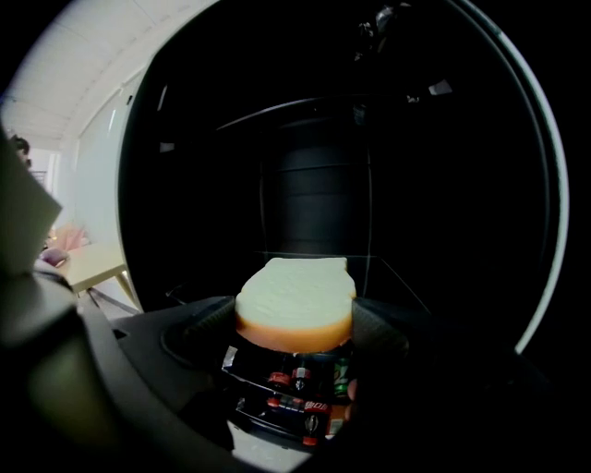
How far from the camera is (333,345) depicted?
0.07 meters

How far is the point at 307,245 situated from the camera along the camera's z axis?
358mm

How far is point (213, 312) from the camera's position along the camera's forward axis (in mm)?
65

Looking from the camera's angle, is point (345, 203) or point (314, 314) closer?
point (314, 314)

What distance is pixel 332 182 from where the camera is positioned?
31.7 cm

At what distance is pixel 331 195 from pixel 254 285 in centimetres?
28.1

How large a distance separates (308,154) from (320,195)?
10.9 centimetres

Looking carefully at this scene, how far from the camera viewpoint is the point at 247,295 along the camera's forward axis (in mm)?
95

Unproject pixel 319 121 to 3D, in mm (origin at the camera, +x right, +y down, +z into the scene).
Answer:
(60, -282, 293)

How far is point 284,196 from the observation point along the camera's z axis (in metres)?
0.35

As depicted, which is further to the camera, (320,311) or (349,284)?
(349,284)

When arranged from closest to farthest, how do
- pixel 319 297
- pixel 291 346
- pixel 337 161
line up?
pixel 291 346
pixel 319 297
pixel 337 161

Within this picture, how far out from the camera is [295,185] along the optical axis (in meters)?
0.34

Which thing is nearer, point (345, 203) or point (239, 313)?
point (239, 313)

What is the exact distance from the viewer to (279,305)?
0.280ft

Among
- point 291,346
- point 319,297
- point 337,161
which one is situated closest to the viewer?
point 291,346

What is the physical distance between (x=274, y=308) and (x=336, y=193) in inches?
11.70

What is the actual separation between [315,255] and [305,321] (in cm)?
28.7

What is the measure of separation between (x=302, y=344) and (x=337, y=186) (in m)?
0.32

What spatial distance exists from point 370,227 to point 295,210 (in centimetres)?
18.6

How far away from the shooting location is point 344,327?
73 millimetres

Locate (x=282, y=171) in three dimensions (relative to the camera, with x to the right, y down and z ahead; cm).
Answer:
(-3.4, -16.4, 34.7)

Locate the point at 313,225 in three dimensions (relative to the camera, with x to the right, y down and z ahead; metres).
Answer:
(0.045, -0.020, 0.345)
